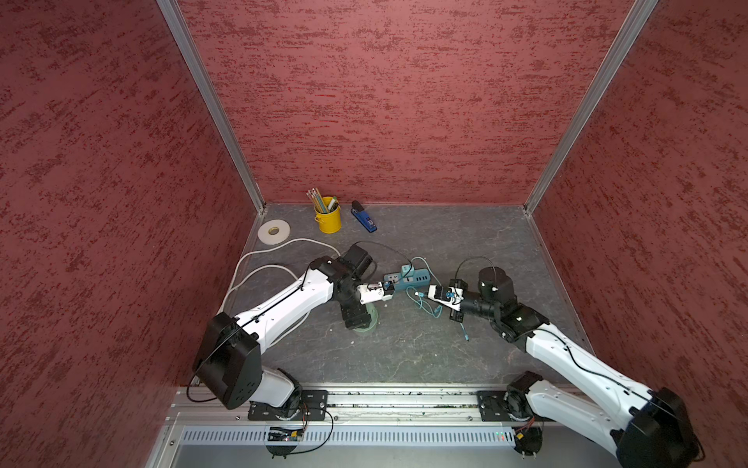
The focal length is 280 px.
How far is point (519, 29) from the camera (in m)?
0.756
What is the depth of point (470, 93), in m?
0.888
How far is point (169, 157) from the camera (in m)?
0.736
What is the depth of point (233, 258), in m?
1.056
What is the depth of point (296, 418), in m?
0.730
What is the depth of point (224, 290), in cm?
100.5
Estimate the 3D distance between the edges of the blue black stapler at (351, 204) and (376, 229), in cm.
15.8
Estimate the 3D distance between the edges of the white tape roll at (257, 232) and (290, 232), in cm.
13.4
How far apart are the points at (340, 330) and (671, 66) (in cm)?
109.5
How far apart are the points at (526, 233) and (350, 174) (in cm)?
75.6
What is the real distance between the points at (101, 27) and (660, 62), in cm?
124.1
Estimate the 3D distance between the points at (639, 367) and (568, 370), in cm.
43.2
